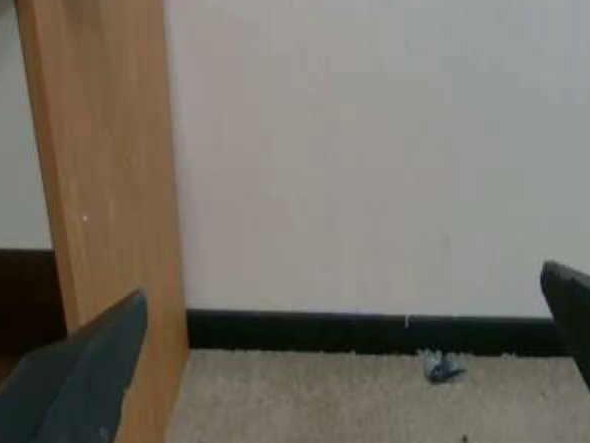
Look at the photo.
farther from lens, the point at column 40, row 128 or the point at column 217, row 306 ... the point at column 217, row 306
the point at column 265, row 251 depth value ... 792 mm
farther of the point at column 75, row 131 and the point at column 271, row 263 ... the point at column 271, row 263
direct distance the point at column 40, row 128–the point at column 75, row 131 ... 36 mm
farther from camera (the point at column 269, row 267 vs the point at column 87, row 25) ... the point at column 269, row 267
range the point at column 271, row 263 to the point at column 217, row 306 ... 111 mm
